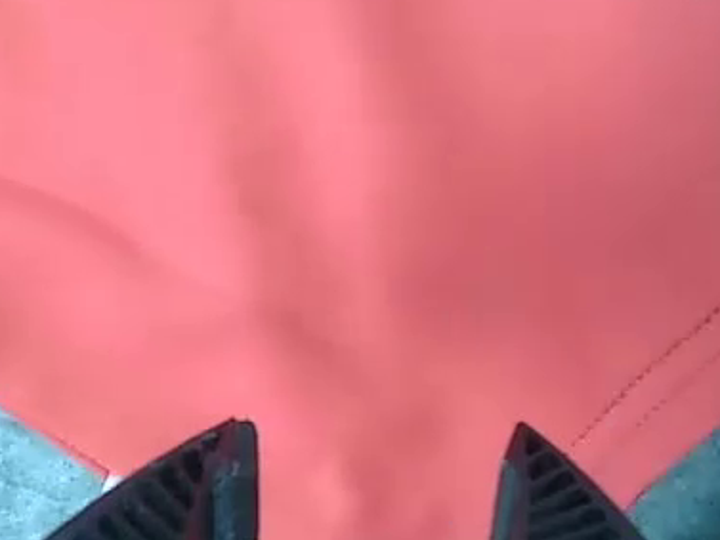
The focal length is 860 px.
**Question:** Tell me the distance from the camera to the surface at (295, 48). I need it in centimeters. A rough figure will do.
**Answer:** Looks like 15 centimetres.

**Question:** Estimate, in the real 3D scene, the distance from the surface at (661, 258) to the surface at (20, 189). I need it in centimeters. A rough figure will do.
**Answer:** Best guess: 12 centimetres.

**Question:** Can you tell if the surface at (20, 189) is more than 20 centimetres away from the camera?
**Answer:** no

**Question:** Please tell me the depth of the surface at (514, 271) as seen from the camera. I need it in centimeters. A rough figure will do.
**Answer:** The camera is 17 centimetres from the surface at (514, 271).

